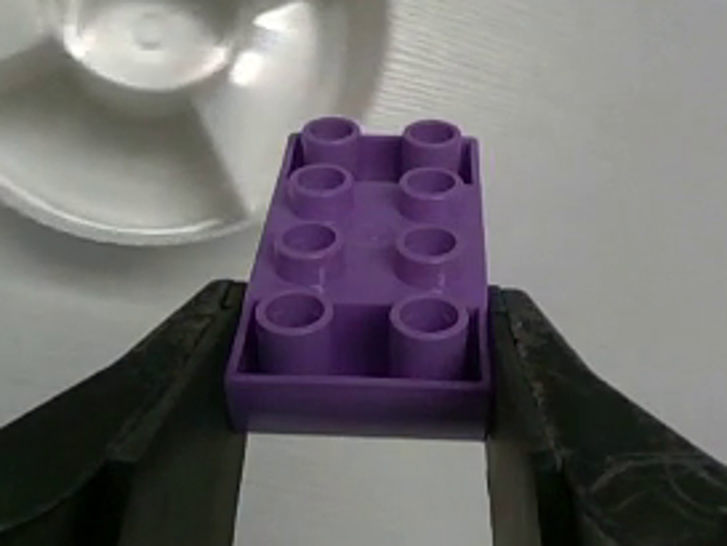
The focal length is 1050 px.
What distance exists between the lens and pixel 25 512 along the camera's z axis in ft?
0.24

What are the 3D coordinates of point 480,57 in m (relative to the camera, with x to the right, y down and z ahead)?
(0.049, -0.090, 0.429)

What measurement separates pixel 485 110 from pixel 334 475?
161mm

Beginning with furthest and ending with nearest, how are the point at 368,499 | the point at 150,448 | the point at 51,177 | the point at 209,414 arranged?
the point at 368,499, the point at 51,177, the point at 209,414, the point at 150,448

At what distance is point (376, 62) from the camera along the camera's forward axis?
338 mm

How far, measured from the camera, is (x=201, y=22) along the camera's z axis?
363 millimetres

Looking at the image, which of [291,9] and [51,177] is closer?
[51,177]

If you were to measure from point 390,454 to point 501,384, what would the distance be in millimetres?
323

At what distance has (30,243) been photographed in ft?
1.30

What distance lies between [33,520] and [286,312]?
0.217 feet

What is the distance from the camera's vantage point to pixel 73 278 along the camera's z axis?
401 millimetres

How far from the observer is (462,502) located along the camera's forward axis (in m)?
0.44

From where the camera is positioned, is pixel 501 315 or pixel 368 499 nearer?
pixel 501 315

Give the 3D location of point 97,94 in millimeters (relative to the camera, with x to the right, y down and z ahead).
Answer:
(-86, -58, 337)

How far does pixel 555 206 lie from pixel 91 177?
0.619 feet

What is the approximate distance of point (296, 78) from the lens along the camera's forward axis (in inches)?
15.56

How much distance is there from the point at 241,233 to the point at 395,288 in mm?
281

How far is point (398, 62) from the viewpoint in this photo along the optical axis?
0.42m

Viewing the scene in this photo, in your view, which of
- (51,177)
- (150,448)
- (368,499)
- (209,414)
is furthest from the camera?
(368,499)

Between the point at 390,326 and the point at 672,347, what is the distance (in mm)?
347

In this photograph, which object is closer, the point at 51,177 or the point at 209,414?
the point at 209,414

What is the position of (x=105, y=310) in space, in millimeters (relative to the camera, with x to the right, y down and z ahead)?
(-98, 14, 405)

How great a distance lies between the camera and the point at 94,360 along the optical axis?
1.330ft
